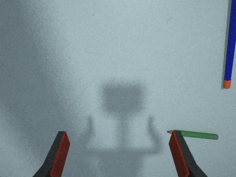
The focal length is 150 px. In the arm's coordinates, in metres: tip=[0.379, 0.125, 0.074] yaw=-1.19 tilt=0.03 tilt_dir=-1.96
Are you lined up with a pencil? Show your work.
Pencil: pixel (230, 46)
Spot straight below the gripper: (117, 74)
Offset right in the image ≈ 0.116 m
Offset up in the image ≈ 0.034 m
Image right, in the arm's axes = (cos(yaw), sin(yaw)) = (cos(-1.19), sin(-1.19)) = (0.372, -0.928)
Image up, in the arm's axes = (-sin(yaw), cos(yaw)) = (0.928, 0.372)
Move = offset right × image right + offset up × image up = 0.116 × (0.372, -0.928) + 0.034 × (0.928, 0.372) = (0.075, -0.095) m
Goal = tip + move = (0.379, 0.125) + (0.075, -0.095) = (0.454, 0.030) m
Length of the move = √(0.075² + (-0.095)²) = 0.121 m
Lined up (within 0.02 m)? 0.121 ≥ 0.02, so no
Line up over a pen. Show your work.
Pen: pixel (197, 134)
Spot straight below the gripper: (117, 74)
Offset right in the image ≈ 0.128 m
Offset up in the image ≈ -0.115 m
Image right, in the arm's axes = (cos(yaw), sin(yaw)) = (cos(-1.19), sin(-1.19)) = (0.372, -0.928)
Image up, in the arm's axes = (-sin(yaw), cos(yaw)) = (0.928, 0.372)
Move = offset right × image right + offset up × image up = 0.128 × (0.372, -0.928) + (-0.115) × (0.928, 0.372) = (-0.059, -0.162) m
Goal = tip + move = (0.379, 0.125) + (-0.059, -0.162) = (0.320, -0.037) m
Length of the move = √((-0.059)² + (-0.162)²) = 0.172 m
Already lined up (within 0.02 m)? 0.172 ≥ 0.02, so no
